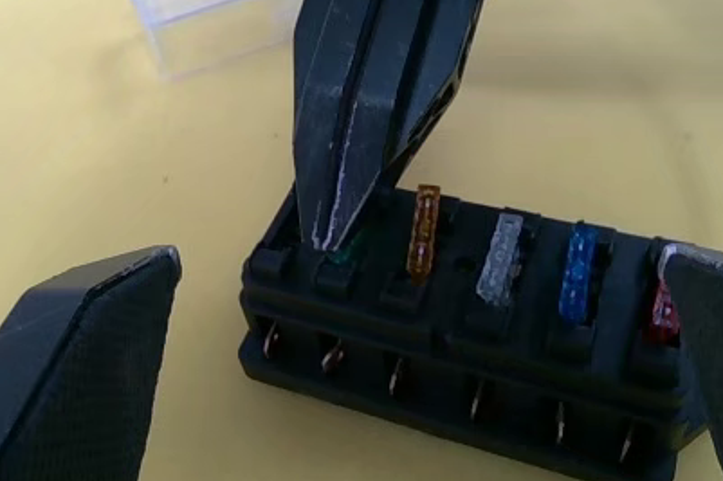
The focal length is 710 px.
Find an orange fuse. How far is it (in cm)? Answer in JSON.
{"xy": [426, 233], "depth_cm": 14.7}
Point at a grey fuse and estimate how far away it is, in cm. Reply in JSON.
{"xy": [502, 262], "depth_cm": 14.3}
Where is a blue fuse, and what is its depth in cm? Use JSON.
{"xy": [581, 272], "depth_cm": 13.9}
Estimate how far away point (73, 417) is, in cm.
6.8
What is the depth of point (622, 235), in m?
0.149
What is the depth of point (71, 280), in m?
0.081
